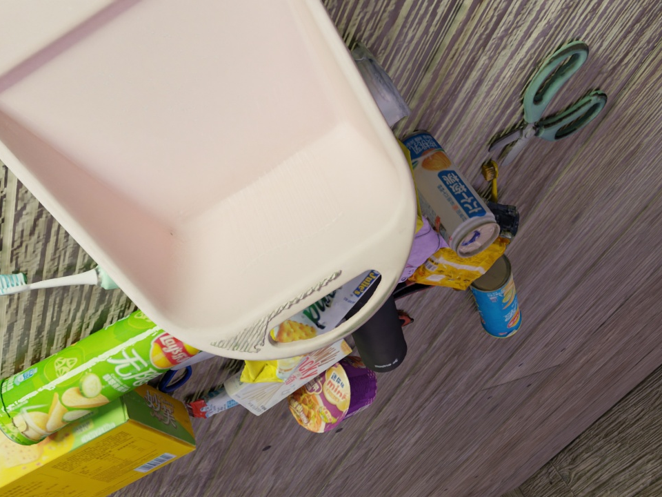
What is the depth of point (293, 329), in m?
0.564
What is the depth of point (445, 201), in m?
0.612
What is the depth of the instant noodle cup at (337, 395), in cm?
92.7
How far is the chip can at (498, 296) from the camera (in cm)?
100.6
